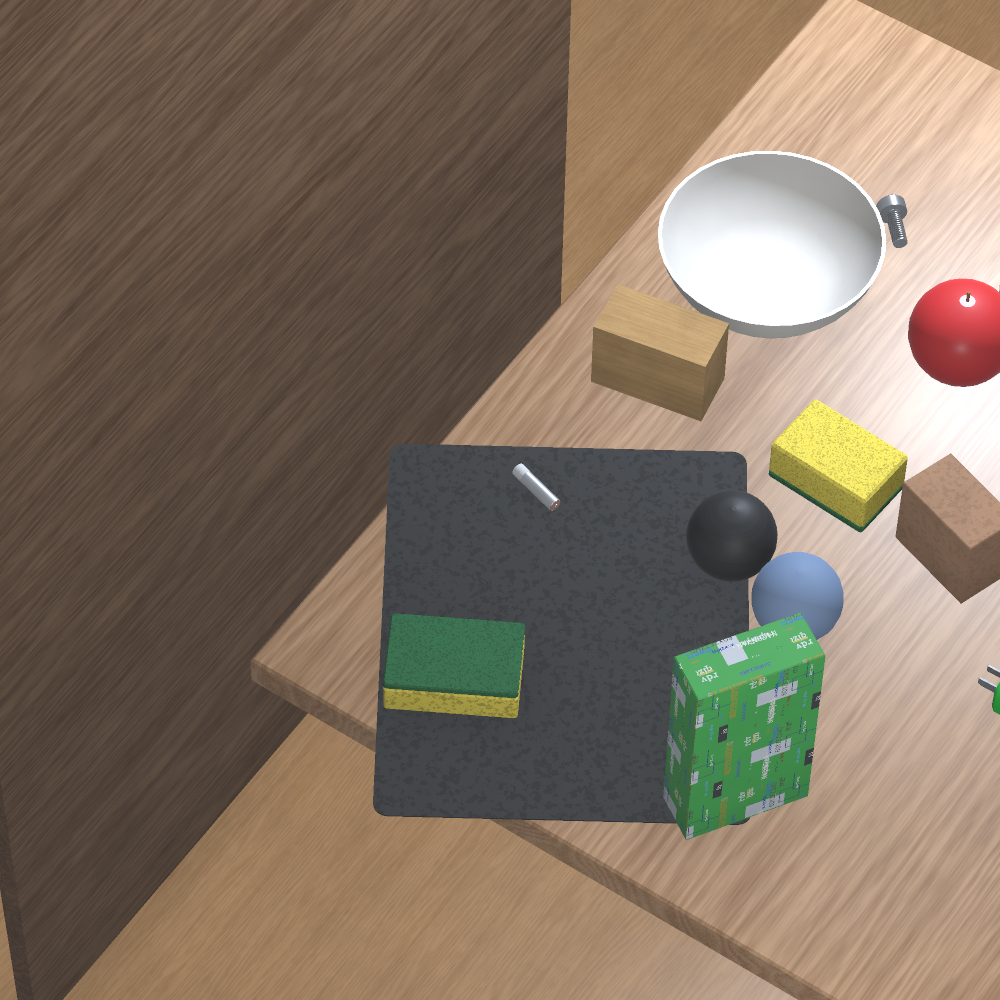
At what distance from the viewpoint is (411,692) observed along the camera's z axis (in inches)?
121.05

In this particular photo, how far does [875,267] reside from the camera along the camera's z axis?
10.749ft

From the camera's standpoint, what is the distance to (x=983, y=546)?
3.11 meters

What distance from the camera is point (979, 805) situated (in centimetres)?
305.4

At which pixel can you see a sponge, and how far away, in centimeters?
(454, 665), 307.9 centimeters

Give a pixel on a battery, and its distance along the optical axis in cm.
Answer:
(536, 487), 320.2 cm

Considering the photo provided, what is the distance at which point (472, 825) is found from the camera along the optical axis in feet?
13.01

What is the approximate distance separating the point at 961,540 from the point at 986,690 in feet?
0.36

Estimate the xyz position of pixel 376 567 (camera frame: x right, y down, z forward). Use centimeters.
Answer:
(-9.1, 5.0, 317.1)

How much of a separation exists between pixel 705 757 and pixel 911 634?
25.8 centimetres

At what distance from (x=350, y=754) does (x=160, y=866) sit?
0.22m

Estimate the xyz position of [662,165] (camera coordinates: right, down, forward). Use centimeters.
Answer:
(16.7, -34.4, 444.4)

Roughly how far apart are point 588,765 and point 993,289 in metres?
0.50

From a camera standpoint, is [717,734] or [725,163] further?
[725,163]

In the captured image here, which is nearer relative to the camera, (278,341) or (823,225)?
(823,225)

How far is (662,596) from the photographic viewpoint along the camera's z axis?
3.16 metres

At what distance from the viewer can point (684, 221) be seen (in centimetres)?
332.6

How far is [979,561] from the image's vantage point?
10.256ft
